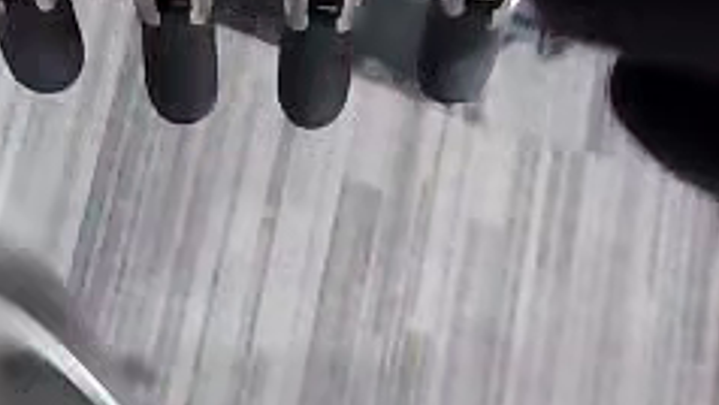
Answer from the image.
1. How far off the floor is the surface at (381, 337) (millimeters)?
0 mm
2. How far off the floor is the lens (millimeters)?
591 mm
